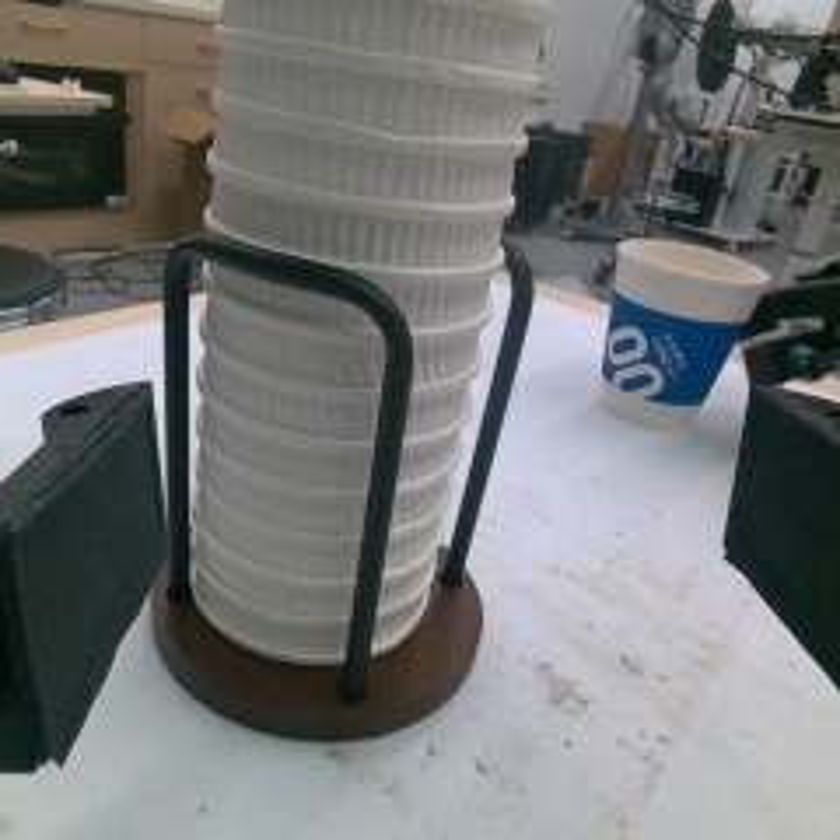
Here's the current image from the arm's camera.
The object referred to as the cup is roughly 11.1 cm long.
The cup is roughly 6.4 cm across.
